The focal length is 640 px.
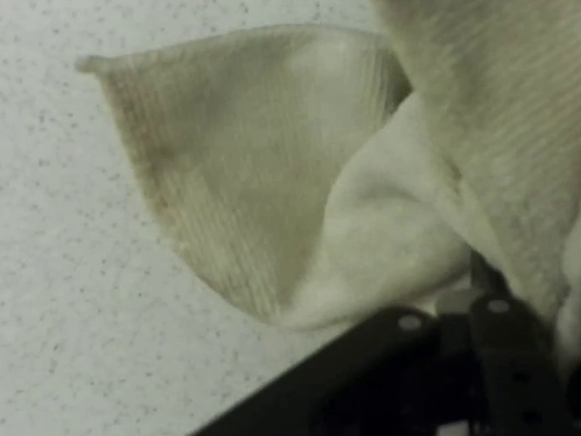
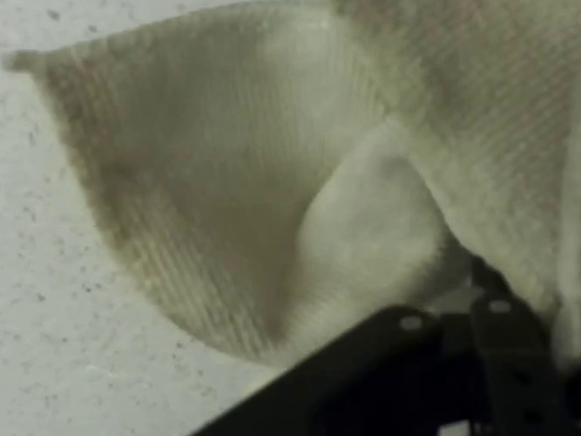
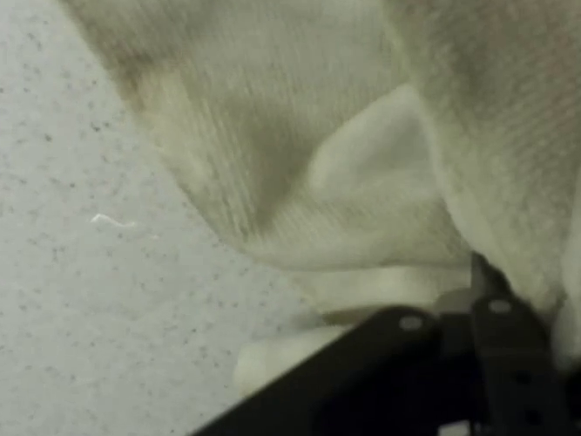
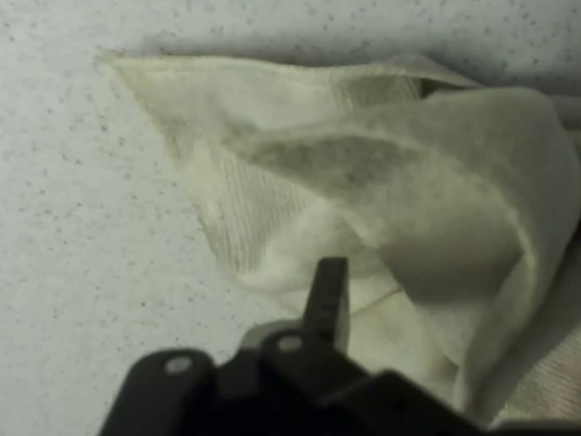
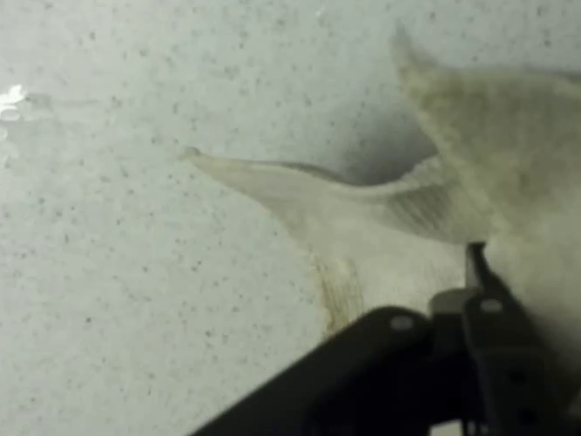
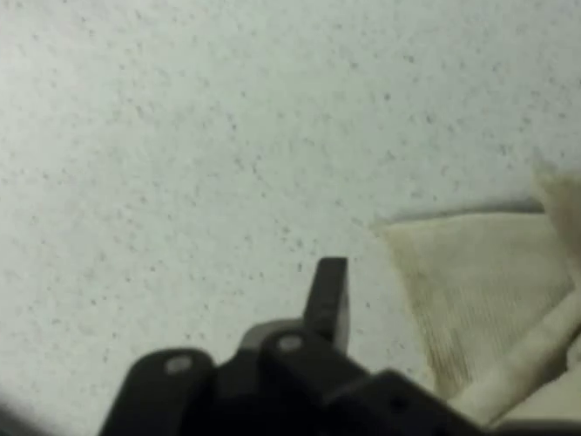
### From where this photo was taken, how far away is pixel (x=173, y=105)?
27.1 cm from the camera.

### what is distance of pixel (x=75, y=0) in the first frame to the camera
Approximately 21.7 cm.

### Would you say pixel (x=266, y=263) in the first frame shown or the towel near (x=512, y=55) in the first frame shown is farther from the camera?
That would be pixel (x=266, y=263) in the first frame shown.

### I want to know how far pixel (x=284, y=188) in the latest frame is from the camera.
It's roughly 27.0 cm from the lens.

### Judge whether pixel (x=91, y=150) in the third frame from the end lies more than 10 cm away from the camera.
yes

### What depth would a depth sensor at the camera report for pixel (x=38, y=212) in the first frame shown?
Approximately 24.1 cm.

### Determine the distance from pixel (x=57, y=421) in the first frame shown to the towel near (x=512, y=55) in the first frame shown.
~21.8 cm

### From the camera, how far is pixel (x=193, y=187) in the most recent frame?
28.0 cm from the camera.

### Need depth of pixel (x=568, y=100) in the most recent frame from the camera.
22.8 cm from the camera.

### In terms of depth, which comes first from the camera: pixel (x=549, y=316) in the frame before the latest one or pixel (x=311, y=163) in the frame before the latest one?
Pixel (x=549, y=316) in the frame before the latest one, by the look of it.

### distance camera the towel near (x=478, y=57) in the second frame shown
It's 13.2 cm away.

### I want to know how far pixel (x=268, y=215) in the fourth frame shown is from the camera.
Looks like 22.3 cm.

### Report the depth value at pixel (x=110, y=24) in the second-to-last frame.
About 22.6 cm.

